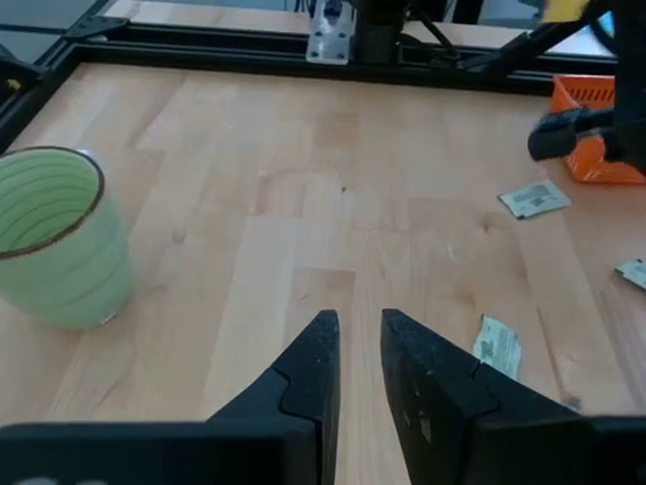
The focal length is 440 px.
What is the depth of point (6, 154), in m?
0.26
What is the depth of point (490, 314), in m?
0.32
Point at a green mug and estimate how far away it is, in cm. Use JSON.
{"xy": [26, 222], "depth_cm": 28.4}
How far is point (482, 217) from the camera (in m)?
0.39
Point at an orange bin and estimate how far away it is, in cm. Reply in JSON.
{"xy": [579, 89], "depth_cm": 44.7}
